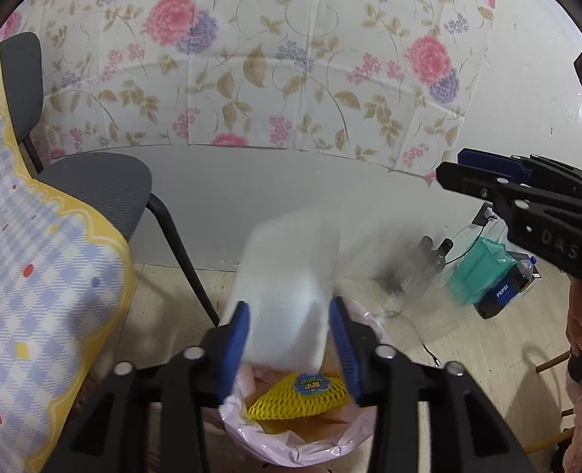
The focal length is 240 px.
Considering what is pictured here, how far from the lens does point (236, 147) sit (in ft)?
1.52

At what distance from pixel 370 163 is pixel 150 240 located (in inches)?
24.35

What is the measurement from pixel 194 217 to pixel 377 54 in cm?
55.3

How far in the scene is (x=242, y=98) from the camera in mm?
396

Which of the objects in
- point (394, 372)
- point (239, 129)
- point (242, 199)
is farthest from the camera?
point (242, 199)

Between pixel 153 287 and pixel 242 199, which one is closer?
pixel 242 199

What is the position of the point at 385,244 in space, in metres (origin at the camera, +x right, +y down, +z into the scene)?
(0.281, 0.021, 0.683)

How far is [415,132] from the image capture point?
446 mm

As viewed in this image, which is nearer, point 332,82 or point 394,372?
point 394,372

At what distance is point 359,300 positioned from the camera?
0.73 m

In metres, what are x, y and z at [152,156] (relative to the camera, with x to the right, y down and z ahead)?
(-0.306, -0.182, 0.454)

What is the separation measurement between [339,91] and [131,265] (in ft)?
1.44

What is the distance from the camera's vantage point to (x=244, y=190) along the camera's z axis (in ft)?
1.76

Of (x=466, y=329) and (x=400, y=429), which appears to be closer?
(x=400, y=429)

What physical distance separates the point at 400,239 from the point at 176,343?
0.70 m

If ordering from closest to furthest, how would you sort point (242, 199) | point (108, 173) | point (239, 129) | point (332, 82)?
point (108, 173), point (332, 82), point (239, 129), point (242, 199)

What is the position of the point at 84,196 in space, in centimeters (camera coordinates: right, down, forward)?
(-23.1, -4.8, 19.6)

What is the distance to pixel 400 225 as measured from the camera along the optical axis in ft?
2.08

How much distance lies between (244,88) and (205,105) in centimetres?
8.3

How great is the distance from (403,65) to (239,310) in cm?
50.3

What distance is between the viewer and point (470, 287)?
2.371 ft

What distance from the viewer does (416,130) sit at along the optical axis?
1.454 feet

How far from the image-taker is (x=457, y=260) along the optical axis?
29.67 inches
